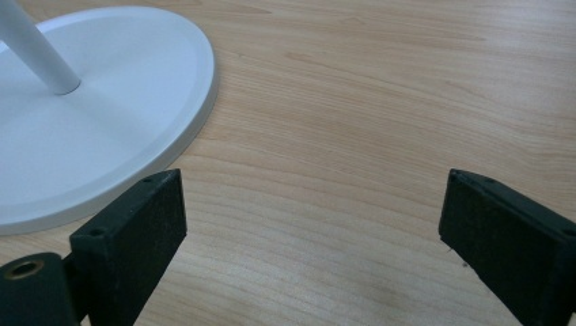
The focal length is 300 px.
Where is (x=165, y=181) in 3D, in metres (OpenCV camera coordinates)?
(-0.034, 0.005, 0.082)

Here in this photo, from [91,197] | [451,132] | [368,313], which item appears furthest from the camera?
[451,132]

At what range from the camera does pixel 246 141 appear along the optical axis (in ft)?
0.60

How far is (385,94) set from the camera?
0.653 ft

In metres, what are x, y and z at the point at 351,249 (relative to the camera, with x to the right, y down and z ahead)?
(0.031, 0.042, 0.142)

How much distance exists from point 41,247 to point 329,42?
0.23 meters

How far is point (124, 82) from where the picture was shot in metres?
0.21

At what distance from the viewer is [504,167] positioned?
0.530 ft

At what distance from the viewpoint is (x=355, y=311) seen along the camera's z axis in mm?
126

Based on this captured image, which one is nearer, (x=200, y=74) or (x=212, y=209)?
(x=212, y=209)

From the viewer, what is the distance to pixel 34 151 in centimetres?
17.7

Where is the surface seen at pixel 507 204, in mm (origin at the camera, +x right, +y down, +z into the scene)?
(54, 10, 72)

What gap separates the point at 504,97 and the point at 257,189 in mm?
171

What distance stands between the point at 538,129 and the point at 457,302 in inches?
4.76

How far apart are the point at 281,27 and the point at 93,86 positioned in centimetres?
15.2

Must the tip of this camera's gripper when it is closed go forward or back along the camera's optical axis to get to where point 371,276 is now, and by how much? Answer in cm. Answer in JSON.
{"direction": "forward", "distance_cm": 2.2}

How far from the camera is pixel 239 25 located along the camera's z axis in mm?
257

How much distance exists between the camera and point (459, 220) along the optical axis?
0.287ft

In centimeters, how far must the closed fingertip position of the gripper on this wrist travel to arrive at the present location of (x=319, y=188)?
5.1

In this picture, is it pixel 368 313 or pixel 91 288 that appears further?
pixel 368 313

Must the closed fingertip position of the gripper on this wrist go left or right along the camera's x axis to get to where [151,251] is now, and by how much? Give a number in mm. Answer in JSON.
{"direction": "left", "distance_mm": 43}

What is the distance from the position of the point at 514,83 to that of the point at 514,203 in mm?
171

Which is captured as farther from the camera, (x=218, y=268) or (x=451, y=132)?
(x=451, y=132)

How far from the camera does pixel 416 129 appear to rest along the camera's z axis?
180 mm

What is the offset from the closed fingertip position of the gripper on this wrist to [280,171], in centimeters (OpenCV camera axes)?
(-1.3, -0.1, 5.7)

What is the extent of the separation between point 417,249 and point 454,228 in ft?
0.18

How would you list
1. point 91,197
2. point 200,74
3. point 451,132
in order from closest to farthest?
point 91,197 → point 451,132 → point 200,74
